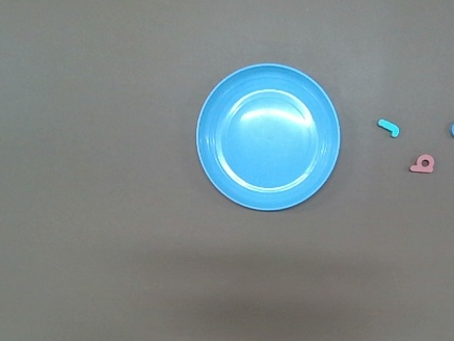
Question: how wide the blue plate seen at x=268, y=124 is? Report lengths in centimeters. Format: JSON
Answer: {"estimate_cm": 19.7}

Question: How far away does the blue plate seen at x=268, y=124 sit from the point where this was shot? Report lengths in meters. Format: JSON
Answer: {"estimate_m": 0.566}

